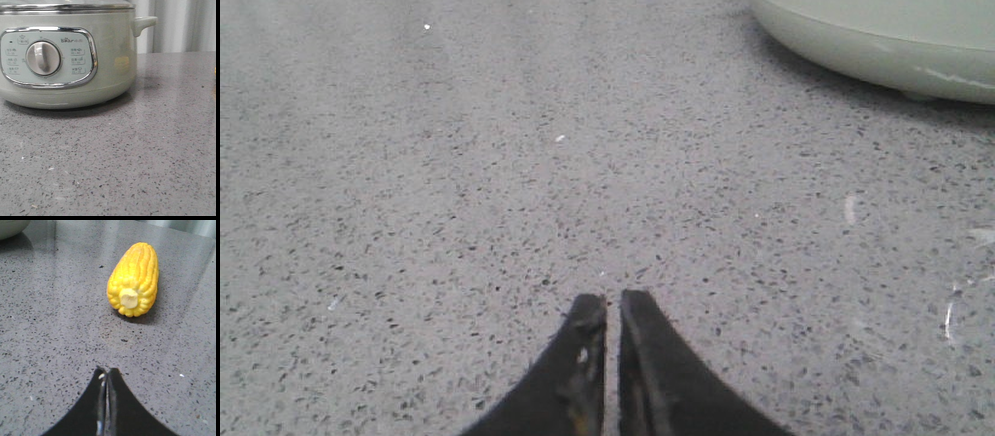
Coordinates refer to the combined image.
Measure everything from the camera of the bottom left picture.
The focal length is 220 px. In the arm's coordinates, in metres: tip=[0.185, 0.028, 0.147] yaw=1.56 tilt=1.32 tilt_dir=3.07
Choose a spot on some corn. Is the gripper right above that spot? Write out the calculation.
Corn: at (135, 278)
Going straight down, the gripper lands at: (98, 422)
Gap right in the image ~ 0.028 m
Gap up in the image ~ 0.118 m
Image right, in the arm's axes = (cos(yaw), sin(yaw)) = (cos(1.56), sin(1.56)) = (0.011, 1.000)
Image up, in the arm's axes = (-sin(yaw), cos(yaw)) = (-1.000, 0.011)
Move = gap right * image right + gap up * image up = 0.028 * (0.011, 1.000) + 0.118 * (-1.000, 0.011) = (-0.118, 0.029) m
New position = tip + move = (0.185, 0.028) + (-0.118, 0.029) = (0.067, 0.057) m
Length of the move = sqrt((-0.118)**2 + 0.029**2) = 0.122 m
Lined up (within 0.02 m)? 0.122 >= 0.02, so no
